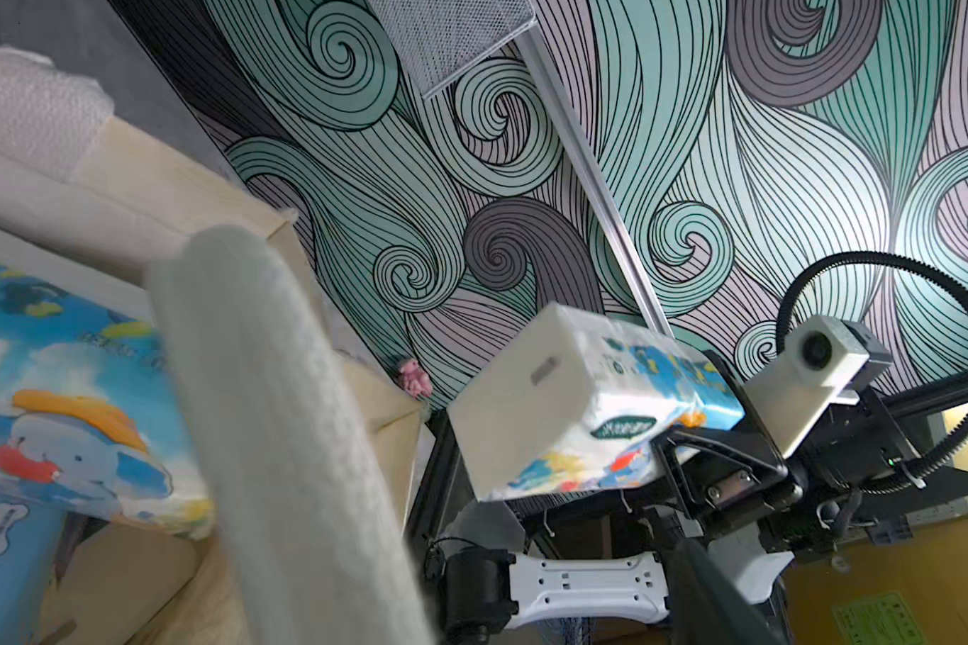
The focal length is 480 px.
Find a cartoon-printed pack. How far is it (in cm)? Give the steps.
Pixel: (14, 393)
Opposite edges: (0, 491), (65, 260)
Size in pixels = √((65 − 0)² + (491 − 260)²) = 240 px
Physical size ≈ 8.8 cm
Depth = focal length × physical size / size in pixels = 480 × 8.8 / 240 = 17.6 cm
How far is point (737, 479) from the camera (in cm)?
29.1
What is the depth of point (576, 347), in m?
0.21
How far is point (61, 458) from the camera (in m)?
0.18
